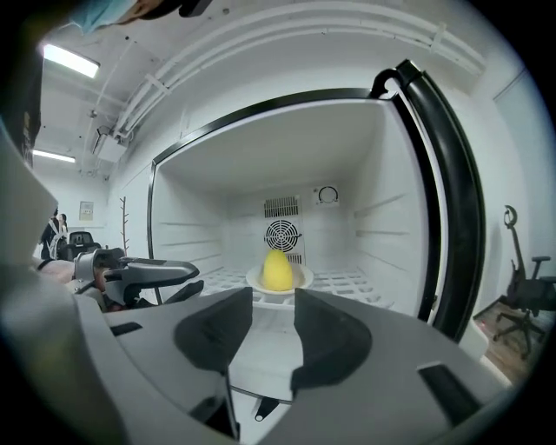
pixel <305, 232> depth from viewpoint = 31.7 cm
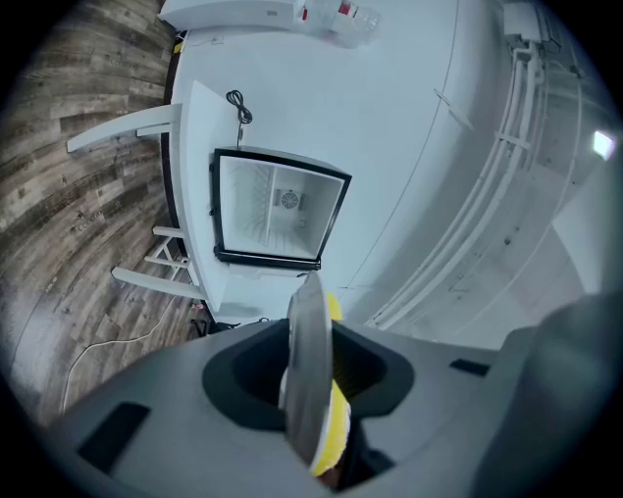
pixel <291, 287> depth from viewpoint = 191.3 cm
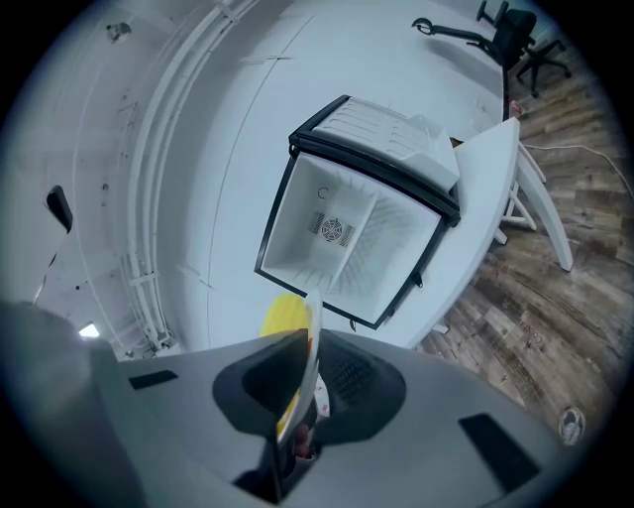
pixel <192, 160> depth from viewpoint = 114.4 cm
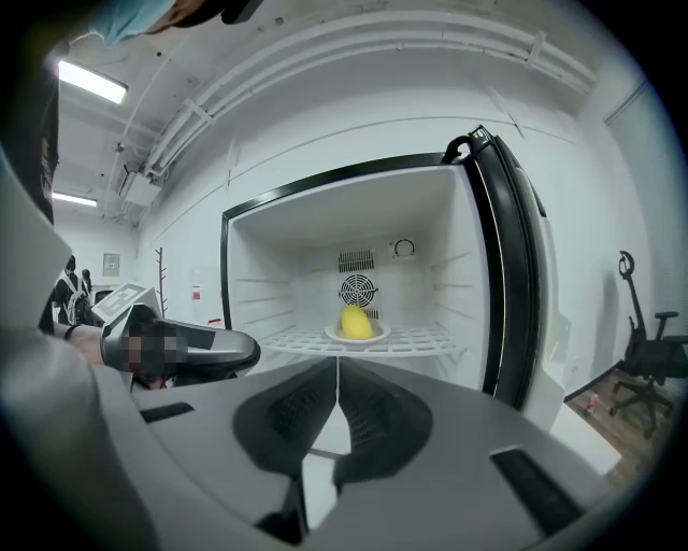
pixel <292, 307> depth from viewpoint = 42.5 cm
